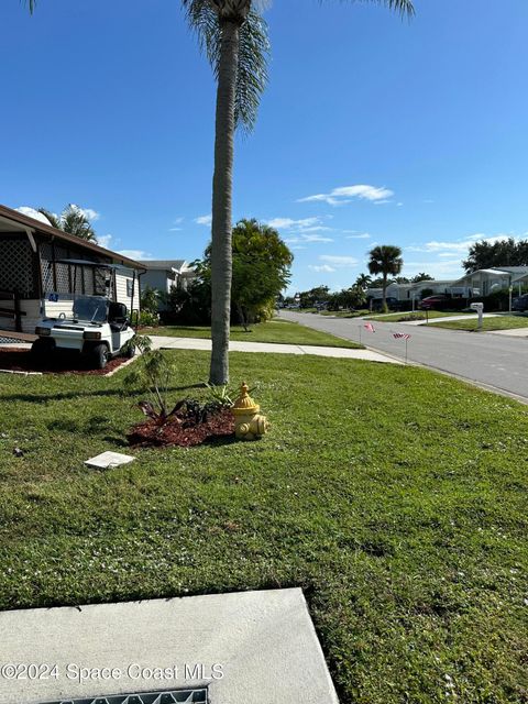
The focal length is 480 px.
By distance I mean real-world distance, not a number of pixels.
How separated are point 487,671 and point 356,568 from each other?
0.91 metres

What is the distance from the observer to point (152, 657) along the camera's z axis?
89.7 inches

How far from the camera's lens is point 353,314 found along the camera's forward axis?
6619cm

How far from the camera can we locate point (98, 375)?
8945 millimetres

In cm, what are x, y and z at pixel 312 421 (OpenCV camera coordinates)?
(65, 93, 644)

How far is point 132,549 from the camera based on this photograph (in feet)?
10.5

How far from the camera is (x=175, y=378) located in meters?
8.98

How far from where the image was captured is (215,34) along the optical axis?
9.53 m

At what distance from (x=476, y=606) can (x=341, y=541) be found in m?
0.92

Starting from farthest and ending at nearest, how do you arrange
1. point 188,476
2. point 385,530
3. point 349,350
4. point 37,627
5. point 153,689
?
point 349,350
point 188,476
point 385,530
point 37,627
point 153,689

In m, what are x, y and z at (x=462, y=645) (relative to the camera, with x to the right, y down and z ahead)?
(0.98, 1.45, 2.39)

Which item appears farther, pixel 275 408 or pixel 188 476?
pixel 275 408

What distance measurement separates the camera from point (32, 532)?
3383 mm

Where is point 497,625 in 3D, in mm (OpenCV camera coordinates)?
(1226, 1433, 2537)

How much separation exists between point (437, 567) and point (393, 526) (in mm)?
539

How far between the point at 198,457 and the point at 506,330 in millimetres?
29251

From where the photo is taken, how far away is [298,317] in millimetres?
59812

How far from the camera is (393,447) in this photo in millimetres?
5434

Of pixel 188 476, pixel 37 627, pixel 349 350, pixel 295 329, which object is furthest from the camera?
pixel 295 329

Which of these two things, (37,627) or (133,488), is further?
(133,488)

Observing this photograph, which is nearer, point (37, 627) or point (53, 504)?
point (37, 627)

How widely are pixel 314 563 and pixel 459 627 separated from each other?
34.9 inches

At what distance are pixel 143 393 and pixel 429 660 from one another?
6090mm
